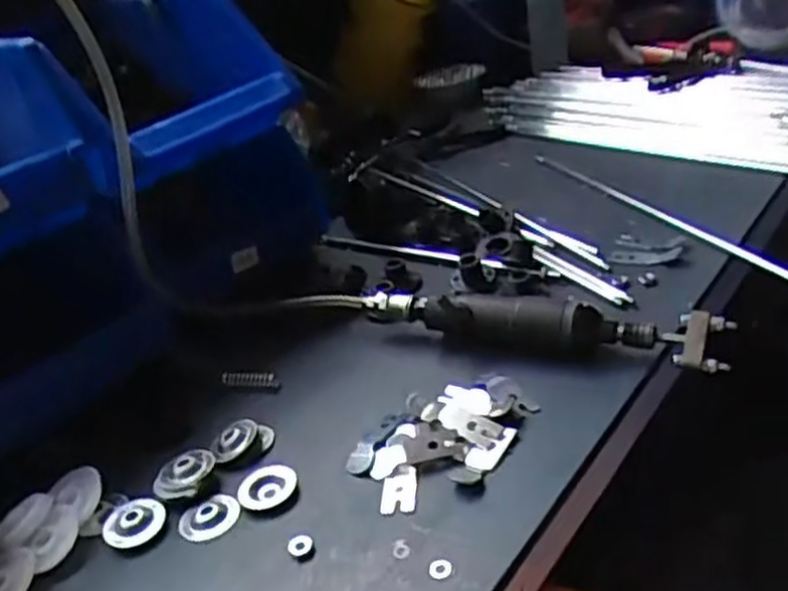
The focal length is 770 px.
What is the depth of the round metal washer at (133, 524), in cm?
49.9
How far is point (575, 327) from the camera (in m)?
0.570
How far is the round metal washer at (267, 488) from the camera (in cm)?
51.4
